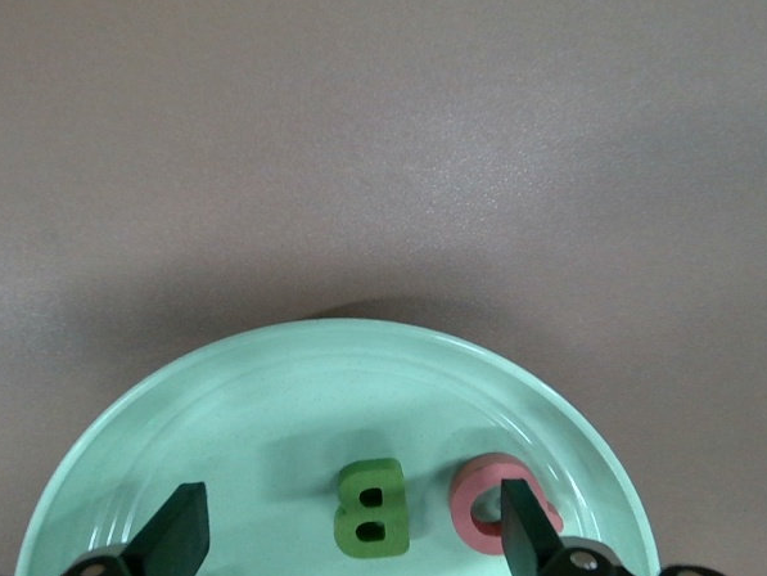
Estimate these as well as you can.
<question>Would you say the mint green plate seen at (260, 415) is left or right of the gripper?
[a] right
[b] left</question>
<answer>[b] left</answer>
